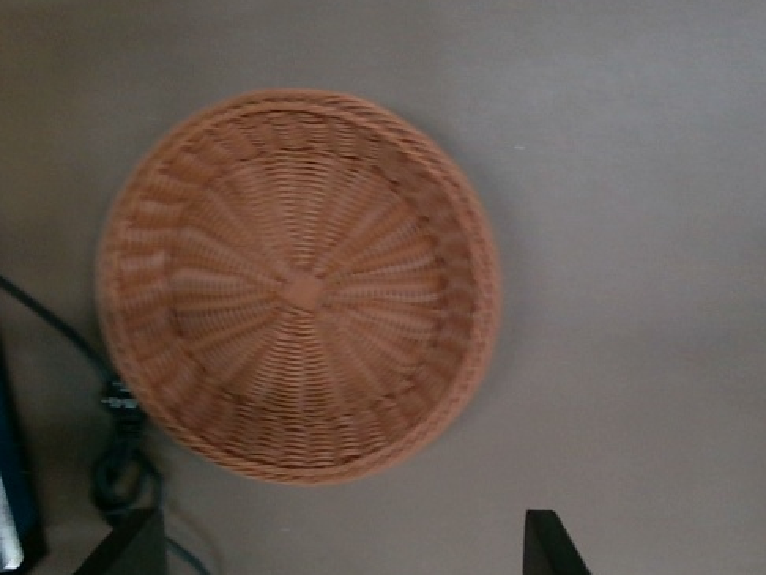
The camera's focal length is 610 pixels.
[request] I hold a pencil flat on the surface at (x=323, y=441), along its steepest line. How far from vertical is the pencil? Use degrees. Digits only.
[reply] 39
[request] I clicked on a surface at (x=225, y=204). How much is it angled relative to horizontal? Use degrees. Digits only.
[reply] 3
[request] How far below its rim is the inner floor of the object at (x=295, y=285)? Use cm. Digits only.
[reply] 4
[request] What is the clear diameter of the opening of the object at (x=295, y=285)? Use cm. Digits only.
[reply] 27
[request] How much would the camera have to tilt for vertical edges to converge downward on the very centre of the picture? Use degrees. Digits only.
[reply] 10
